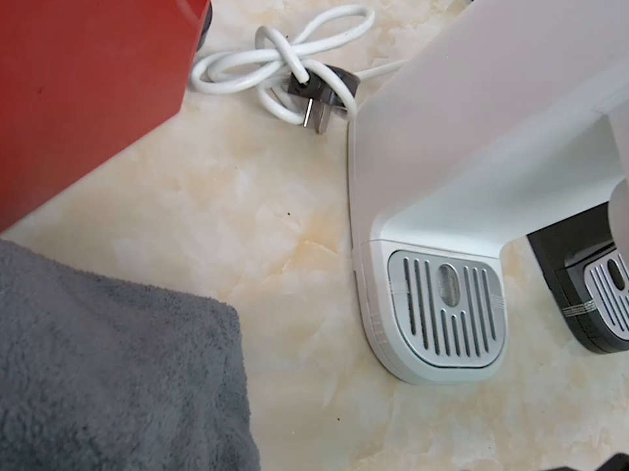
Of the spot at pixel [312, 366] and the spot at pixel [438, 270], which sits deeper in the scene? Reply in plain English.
Looking at the spot at pixel [312, 366] and the spot at pixel [438, 270], the one further back is the spot at pixel [438, 270].
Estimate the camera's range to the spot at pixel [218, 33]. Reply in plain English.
The spot at pixel [218, 33] sits 0.30 m from the camera.
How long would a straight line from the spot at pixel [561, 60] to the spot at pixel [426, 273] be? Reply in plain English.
Measured in 3D, the distance from the spot at pixel [561, 60] to the spot at pixel [426, 273] is 0.14 m.
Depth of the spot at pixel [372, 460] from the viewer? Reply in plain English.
Judging by eye, the spot at pixel [372, 460] is 0.26 m from the camera.
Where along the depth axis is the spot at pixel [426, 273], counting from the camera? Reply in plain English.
The distance from the camera to the spot at pixel [426, 273] is 0.30 m.
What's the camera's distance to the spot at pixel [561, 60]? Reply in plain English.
The depth of the spot at pixel [561, 60] is 0.21 m.
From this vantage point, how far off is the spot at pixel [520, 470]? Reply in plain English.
The camera is separated from the spot at pixel [520, 470] by 0.32 m.
